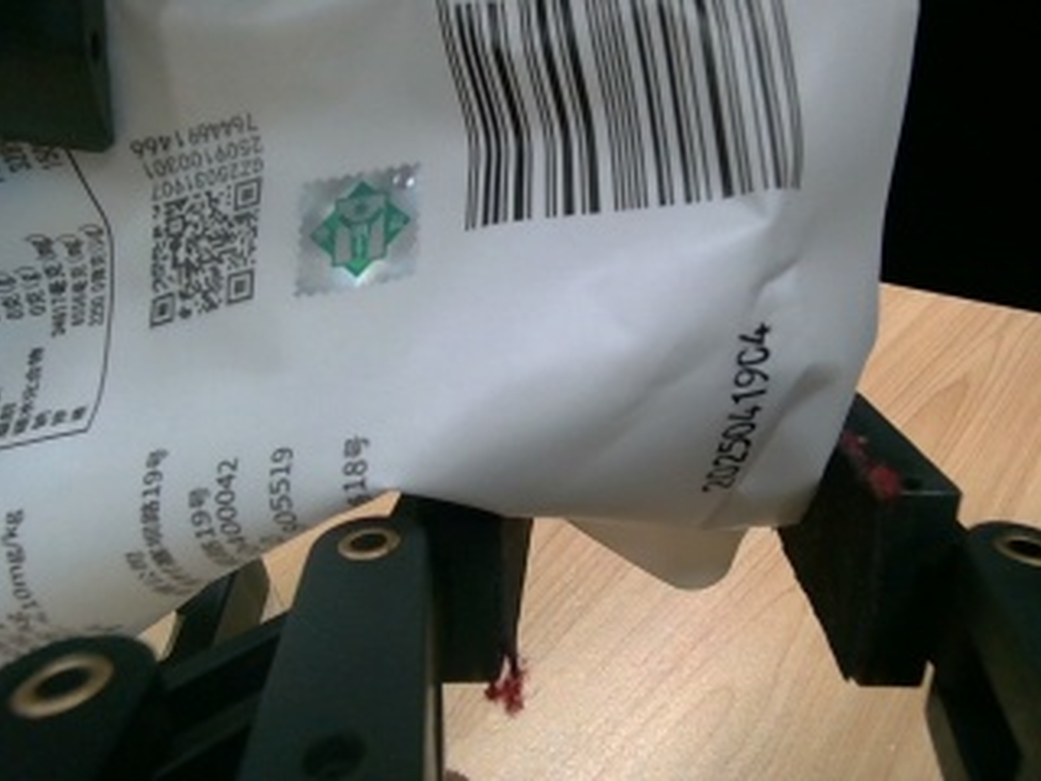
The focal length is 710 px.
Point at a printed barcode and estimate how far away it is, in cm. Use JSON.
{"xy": [629, 105], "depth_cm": 5.8}
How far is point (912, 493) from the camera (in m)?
0.069
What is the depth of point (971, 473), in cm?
25.4
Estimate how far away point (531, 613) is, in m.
0.218
